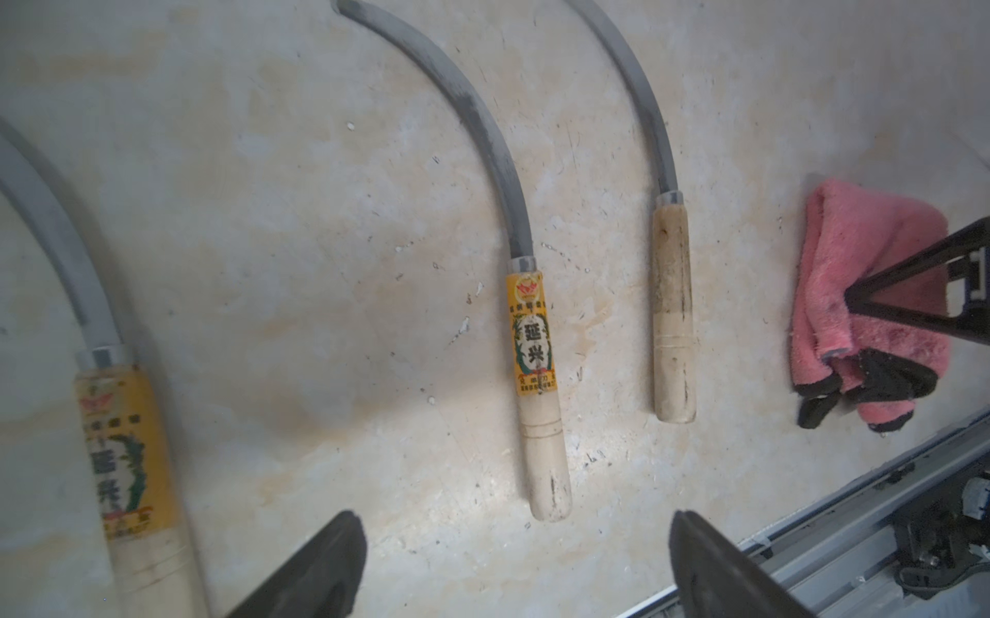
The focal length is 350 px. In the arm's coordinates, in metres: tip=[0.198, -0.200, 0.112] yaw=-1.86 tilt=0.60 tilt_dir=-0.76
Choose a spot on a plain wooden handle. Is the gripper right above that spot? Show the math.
Plain wooden handle: pixel (675, 342)
Going straight down, the gripper lands at: (455, 438)
Error right in the image ≈ 0.131 m
Error up in the image ≈ 0.047 m
Image right, in the arm's axes = (cos(yaw), sin(yaw)) = (cos(-1.86), sin(-1.86)) = (-0.285, -0.958)
Image up, in the arm's axes = (-sin(yaw), cos(yaw)) = (0.958, -0.285)
Move = error right · image right + error up · image up = 0.131 · (-0.285, -0.958) + 0.047 · (0.958, -0.285) = (0.008, -0.139) m
New position = tip + move = (0.198, -0.200) + (0.008, -0.139) = (0.206, -0.339) m
Distance to move = √(0.008² + (-0.139)²) = 0.139 m
Lined up (within 0.02 m)? 0.139 ≥ 0.02, so no
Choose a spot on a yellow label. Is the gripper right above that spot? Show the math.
Yellow label: pixel (527, 303)
Going straight down, the gripper lands at: (455, 438)
Error right in the image ≈ 0.036 m
Error up in the image ≈ 0.067 m
Image right, in the arm's axes = (cos(yaw), sin(yaw)) = (cos(-1.86), sin(-1.86)) = (-0.285, -0.958)
Image up, in the arm's axes = (-sin(yaw), cos(yaw)) = (0.958, -0.285)
Move = error right · image right + error up · image up = 0.036 · (-0.285, -0.958) + 0.067 · (0.958, -0.285) = (0.054, -0.054) m
New position = tip + move = (0.198, -0.200) + (0.054, -0.054) = (0.252, -0.254) m
Distance to move = √(0.054² + (-0.054)²) = 0.076 m
Lined up (within 0.02 m)? 0.076 ≥ 0.02, so no
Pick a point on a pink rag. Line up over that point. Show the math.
Pink rag: pixel (868, 228)
Going straight down, the gripper lands at: (455, 438)
Error right in the image ≈ 0.280 m
Error up in the image ≈ 0.122 m
Image right, in the arm's axes = (cos(yaw), sin(yaw)) = (cos(-1.86), sin(-1.86)) = (-0.285, -0.958)
Image up, in the arm's axes = (-sin(yaw), cos(yaw)) = (0.958, -0.285)
Move = error right · image right + error up · image up = 0.280 · (-0.285, -0.958) + 0.122 · (0.958, -0.285) = (0.037, -0.303) m
New position = tip + move = (0.198, -0.200) + (0.037, -0.303) = (0.235, -0.503) m
Distance to move = √(0.037² + (-0.303)²) = 0.305 m
Lined up before the move (within 0.02 m)? 0.305 ≥ 0.02, so no
